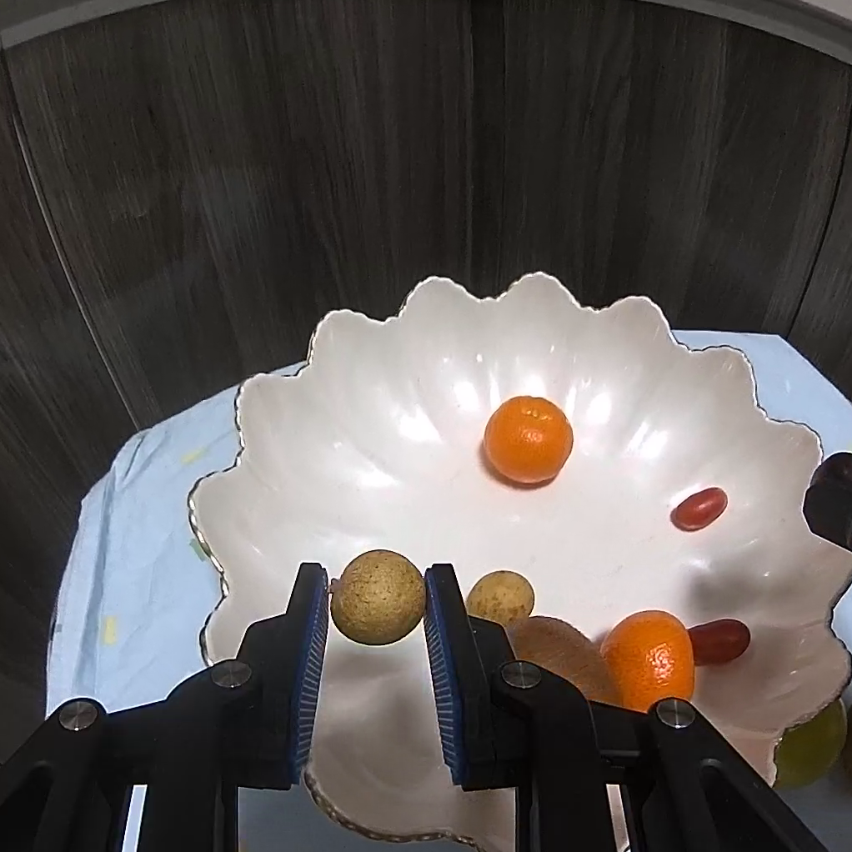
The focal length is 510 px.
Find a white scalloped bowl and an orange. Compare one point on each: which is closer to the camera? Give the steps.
White scalloped bowl: at (421, 416), depth ≈ 27.3 cm
Orange: at (527, 437), depth ≈ 23.5 cm
Depths: 23.5 < 27.3
Closer: orange
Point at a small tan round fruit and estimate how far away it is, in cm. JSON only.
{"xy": [378, 596], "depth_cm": 10.7}
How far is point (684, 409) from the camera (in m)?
0.245
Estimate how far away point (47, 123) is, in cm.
21.4
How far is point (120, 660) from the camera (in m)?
0.200
